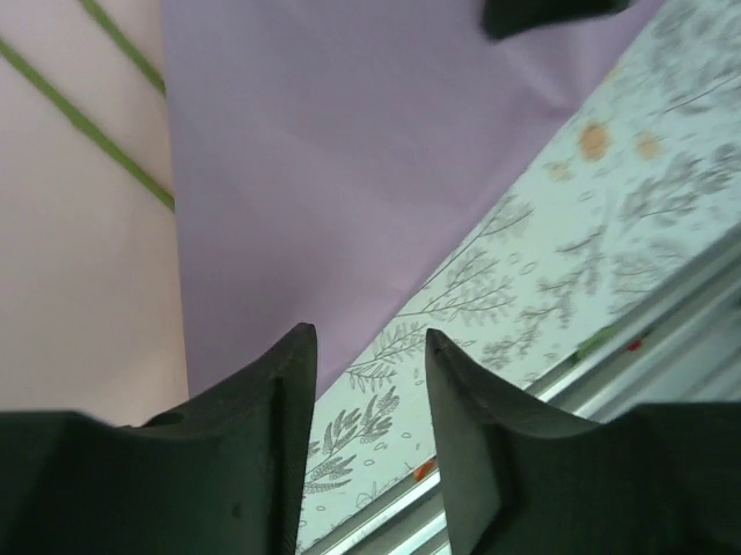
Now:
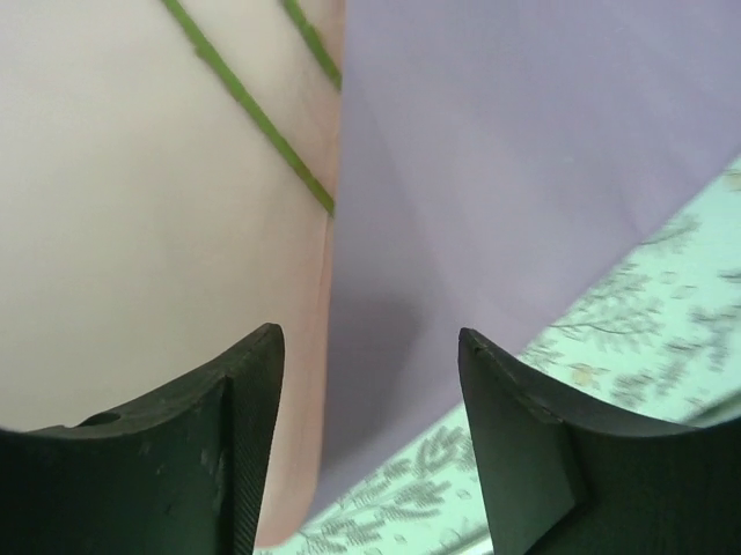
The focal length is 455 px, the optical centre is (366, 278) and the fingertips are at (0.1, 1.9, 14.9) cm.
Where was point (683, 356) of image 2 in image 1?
[535, 320]
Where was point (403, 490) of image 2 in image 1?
[317, 468]
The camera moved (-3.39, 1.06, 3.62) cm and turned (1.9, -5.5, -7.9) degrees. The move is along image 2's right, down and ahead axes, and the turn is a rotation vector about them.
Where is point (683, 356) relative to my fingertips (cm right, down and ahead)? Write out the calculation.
In image 1: (535, 320)
Lens distortion: small
Corrected for the turn = (535, 320) rotated by (-1.9, 5.5, 7.9) degrees = (579, 364)
Disparity in x = 579 - 683 = -104 px
Pixels from centre = 579 - 366 = 213 px
Depth = (focal length * move right - pixels from centre * move ahead) / disparity = (455 * (-3.39) - 213 * 3.62) / (-104) = (-1542.45 - 771.06) / (-104) = -2313.51 / (-104) = 22.2 cm
Right of the camera ≈ 15.7 cm
Down from the camera ≈ 3.9 cm
Offset = (right, down, depth) - fingertips = (15.7, 3.9, 22.2) - (0.1, 1.9, 14.9) = (15.6, 2.0, 7.3) cm
Is that point where the fingertips would close? no
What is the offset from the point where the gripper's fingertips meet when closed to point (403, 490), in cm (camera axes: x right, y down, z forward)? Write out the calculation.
In image 1: (317, 468)
Lens distortion: small
Corrected for the turn = (317, 468) rotated by (-1.9, 5.5, 7.9) degrees = (334, 479)
Disparity in x = 334 - 403 = -69 px
Pixels from centre = 334 - 366 = -32 px
Depth = (focal length * move right - pixels from centre * move ahead) / disparity = (455 * (-3.39) - (-32) * 3.62) / (-69) = (-1542.45 - (-115.84)) / (-69) = -1426.61 / (-69) = 20.7 cm
Right of the camera = (x - centre x) * depth / focal length = (403 - 366) * 20.7 / 455 = 1.7 cm
Down from the camera = (y - centre y) * depth / focal length = (490 - 278) * 20.7 / 455 = 9.6 cm
Offset = (right, down, depth) - fingertips = (1.7, 9.6, 20.7) - (0.1, 1.9, 14.9) = (1.6, 7.7, 5.8) cm
Is that point where the fingertips would close? no
